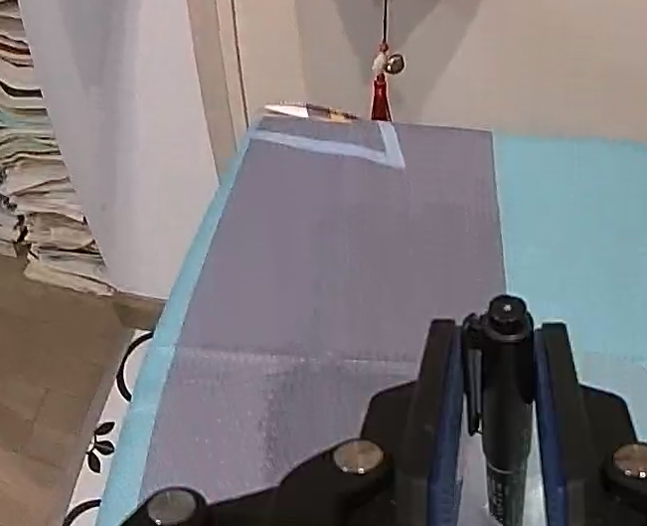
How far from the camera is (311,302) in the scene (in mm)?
319

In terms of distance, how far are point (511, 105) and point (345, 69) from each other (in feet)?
0.60

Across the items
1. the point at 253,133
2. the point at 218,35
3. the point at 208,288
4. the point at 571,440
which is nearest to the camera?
the point at 571,440

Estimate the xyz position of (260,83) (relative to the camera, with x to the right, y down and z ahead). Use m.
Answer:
(-0.077, -0.198, 0.669)

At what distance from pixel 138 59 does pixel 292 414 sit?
469 millimetres

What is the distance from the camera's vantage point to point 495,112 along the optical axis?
2.048 feet

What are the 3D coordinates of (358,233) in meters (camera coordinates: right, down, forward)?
(0.020, -0.017, 0.350)

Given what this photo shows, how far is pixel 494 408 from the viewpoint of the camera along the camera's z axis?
11.8 centimetres

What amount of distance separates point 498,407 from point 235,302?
22.0 centimetres

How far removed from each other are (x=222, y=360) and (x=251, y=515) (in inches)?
8.65

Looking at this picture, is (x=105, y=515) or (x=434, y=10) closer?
(x=105, y=515)

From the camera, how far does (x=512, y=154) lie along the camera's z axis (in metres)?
0.39

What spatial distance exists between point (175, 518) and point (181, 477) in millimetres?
197

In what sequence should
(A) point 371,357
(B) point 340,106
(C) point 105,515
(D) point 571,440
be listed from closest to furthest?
(D) point 571,440
(C) point 105,515
(A) point 371,357
(B) point 340,106

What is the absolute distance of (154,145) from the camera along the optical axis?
27.13 inches

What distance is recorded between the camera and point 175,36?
1.889 ft

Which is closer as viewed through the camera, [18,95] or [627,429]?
[627,429]

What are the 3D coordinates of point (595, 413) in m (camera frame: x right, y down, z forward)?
(0.042, 0.025, 0.089)

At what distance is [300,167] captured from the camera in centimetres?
39.4

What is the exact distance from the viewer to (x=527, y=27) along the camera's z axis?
54.3cm

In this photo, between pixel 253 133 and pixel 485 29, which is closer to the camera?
pixel 253 133

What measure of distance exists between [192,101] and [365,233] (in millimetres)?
361

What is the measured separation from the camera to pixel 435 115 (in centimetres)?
64.5
